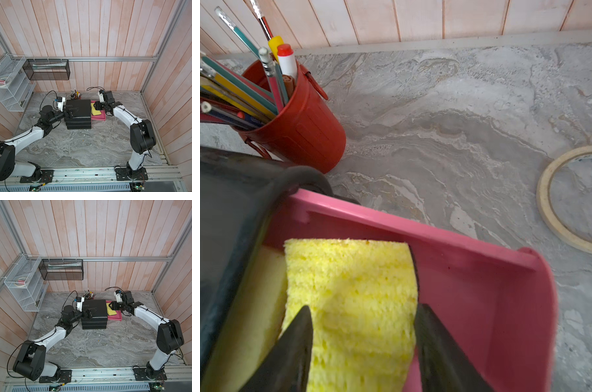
> What advance is still needed to bring the fingertips level with the yellow sponge near [354, 272]?
Estimated 12 mm.
> Left/right offset of the yellow sponge near [354, 272] with respect to the end effector?
It comes to 6 mm to the left.
